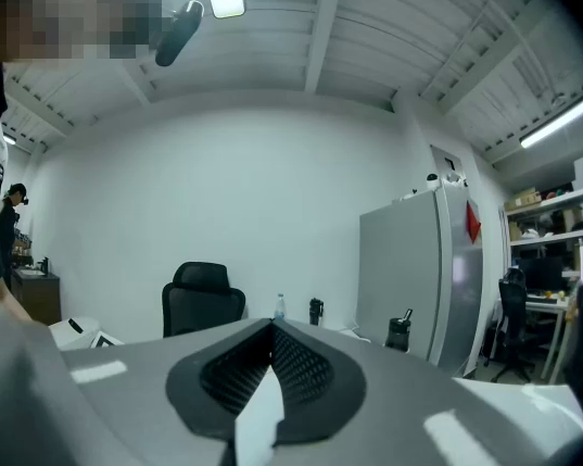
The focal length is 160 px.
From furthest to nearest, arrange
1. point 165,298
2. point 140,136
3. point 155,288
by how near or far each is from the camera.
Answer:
point 140,136, point 155,288, point 165,298

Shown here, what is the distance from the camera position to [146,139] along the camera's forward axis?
1025 mm

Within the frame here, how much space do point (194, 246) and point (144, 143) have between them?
1.105 metres

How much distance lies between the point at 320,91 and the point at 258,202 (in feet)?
4.580

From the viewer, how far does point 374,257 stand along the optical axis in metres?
0.870

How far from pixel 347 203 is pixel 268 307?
0.883m

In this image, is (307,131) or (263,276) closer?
(263,276)

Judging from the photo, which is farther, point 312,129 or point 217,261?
point 312,129

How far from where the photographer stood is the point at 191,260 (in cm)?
94.3

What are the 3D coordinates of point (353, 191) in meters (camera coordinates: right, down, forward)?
(0.453, -0.300, 1.152)

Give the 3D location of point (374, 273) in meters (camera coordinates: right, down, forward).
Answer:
(0.461, 0.220, 0.855)

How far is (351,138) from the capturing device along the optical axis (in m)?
1.232

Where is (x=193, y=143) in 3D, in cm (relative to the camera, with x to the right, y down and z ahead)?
(-75.6, -71.5, 106.9)

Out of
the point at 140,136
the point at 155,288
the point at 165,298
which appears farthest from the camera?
the point at 140,136

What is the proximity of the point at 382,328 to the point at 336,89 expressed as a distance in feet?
6.726

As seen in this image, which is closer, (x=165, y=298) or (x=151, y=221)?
(x=165, y=298)

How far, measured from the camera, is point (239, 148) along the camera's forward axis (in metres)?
1.104

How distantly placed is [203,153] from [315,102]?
3.520 ft

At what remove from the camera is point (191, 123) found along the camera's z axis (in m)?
1.096

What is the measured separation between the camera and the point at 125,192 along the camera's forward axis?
93.6cm

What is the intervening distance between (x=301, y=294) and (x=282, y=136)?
115.5cm

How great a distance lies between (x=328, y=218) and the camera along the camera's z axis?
1096 mm

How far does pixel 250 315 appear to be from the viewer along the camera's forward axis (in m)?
0.942
